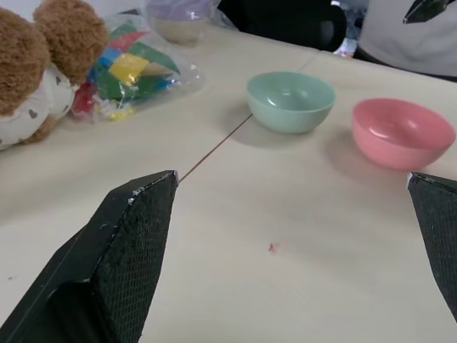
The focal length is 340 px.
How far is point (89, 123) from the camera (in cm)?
44.8
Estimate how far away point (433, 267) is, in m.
0.089
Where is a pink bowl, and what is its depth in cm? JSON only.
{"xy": [400, 134], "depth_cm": 46.8}
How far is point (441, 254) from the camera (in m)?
0.085
